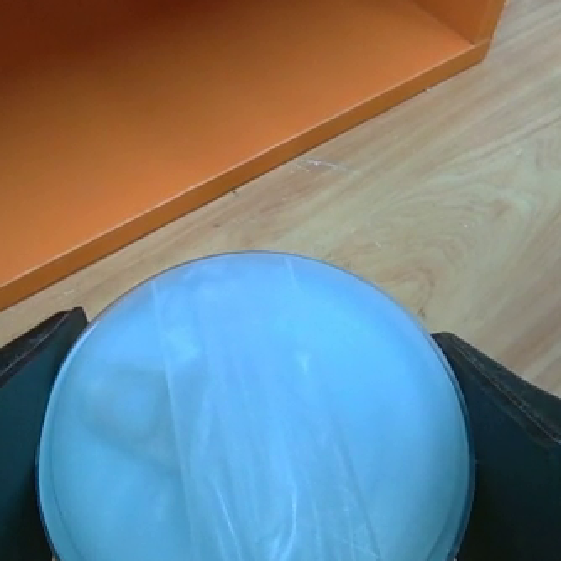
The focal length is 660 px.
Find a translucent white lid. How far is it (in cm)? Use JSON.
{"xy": [257, 450], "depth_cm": 10.5}
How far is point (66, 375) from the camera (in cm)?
11.5
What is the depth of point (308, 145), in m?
0.271
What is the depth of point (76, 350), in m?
0.117
